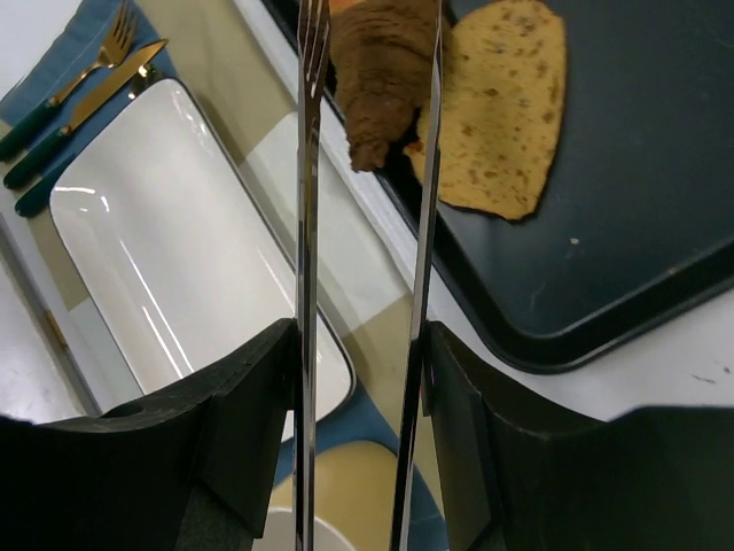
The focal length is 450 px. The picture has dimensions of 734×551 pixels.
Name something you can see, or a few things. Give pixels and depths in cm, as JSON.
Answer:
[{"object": "tan oval slice", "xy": [499, 109], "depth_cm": 23.8}, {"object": "black tray", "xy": [642, 172], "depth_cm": 24.0}, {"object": "bread", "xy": [379, 69], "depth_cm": 21.8}]

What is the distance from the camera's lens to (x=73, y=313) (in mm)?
362

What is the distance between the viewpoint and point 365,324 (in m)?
0.283

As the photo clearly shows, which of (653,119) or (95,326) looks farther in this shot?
(95,326)

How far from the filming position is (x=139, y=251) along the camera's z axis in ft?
1.059

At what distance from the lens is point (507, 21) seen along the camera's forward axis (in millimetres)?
233

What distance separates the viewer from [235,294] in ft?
0.984

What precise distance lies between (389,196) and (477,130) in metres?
0.062

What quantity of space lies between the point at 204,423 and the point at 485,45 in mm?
235

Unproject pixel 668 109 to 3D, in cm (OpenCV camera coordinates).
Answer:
(15.3, -8.6, 23.4)

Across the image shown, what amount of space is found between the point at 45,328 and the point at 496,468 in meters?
0.446

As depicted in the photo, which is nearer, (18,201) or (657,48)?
(657,48)

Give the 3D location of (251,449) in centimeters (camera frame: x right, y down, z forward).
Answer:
(-2.8, 4.0, 10.1)

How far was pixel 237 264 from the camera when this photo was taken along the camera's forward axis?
0.971 feet

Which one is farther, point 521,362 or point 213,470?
point 521,362

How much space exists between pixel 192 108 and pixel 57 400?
28.0 cm

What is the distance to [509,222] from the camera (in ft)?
0.858

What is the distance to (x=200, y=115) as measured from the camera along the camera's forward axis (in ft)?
0.942
